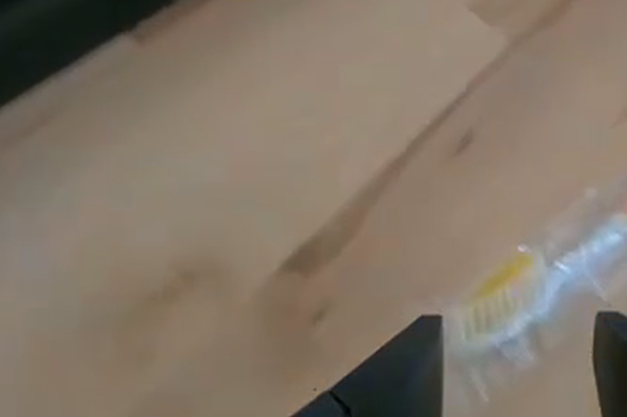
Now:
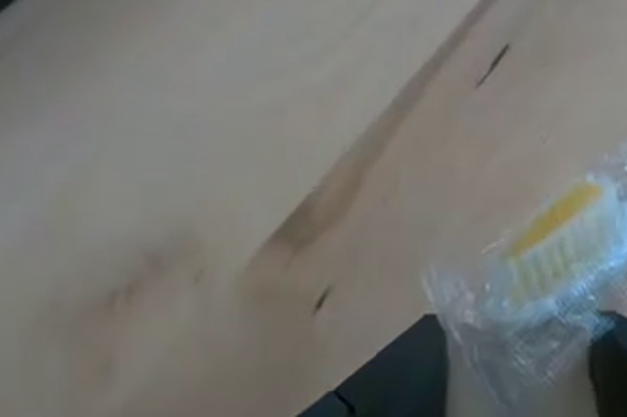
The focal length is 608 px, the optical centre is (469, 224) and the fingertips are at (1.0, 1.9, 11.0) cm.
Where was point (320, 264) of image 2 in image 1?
[323, 288]
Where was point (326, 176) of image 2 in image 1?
[329, 221]
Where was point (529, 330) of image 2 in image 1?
[480, 359]
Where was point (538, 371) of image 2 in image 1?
[488, 390]
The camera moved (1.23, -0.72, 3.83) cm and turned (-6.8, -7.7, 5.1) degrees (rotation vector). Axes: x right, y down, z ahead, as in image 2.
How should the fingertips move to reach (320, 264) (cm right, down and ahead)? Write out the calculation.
In image 1: (323, 288)
Lens distortion: small
Corrected for the turn = (323, 288) rotated by (6.8, 7.7, -5.1) degrees = (411, 224)
Parallax in x = 411 - 320 = 91 px
Pixels from centre = 411 - 469 = -58 px
Depth = (focal length × move right - pixels from centre × move ahead) / parallax = (608 × 1.23 - (-58) × 3.83) / 91 = (747.84 - (-222.14)) / 91 = 969.98 / 91 = 10.7 cm
Right of the camera = (x - centre x) × depth / focal length = (320 - 469) × 10.7 / 608 = -2.6 cm
Down from the camera = (y - centre y) × depth / focal length = (264 - 224) × 10.7 / 608 = 0.7 cm
From the fingertips = (right, down, depth) - fingertips = (-2.6, 0.7, 10.7) - (1.0, 1.9, 11.0) = (-3.6, -1.2, -0.3) cm
Between the fingers? maybe
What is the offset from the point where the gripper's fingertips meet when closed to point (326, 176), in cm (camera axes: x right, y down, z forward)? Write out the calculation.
In image 1: (329, 221)
Lens distortion: small
Corrected for the turn = (329, 221) rotated by (6.8, 7.7, -5.1) degrees = (409, 158)
Parallax in x = 409 - 326 = 83 px
Pixels from centre = 409 - 469 = -60 px
Depth = (focal length × move right - pixels from centre × move ahead) / parallax = (608 × 1.23 - (-60) × 3.83) / 83 = (747.84 - (-229.8)) / 83 = 977.64 / 83 = 11.8 cm
Right of the camera = (x - centre x) × depth / focal length = (326 - 469) × 11.8 / 608 = -2.8 cm
Down from the camera = (y - centre y) × depth / focal length = (176 - 224) × 11.8 / 608 = -0.9 cm
From the fingertips = (right, down, depth) - fingertips = (-2.8, -0.9, 11.8) - (1.0, 1.9, 11.0) = (-3.8, -2.8, 0.8) cm
Between the fingers? no
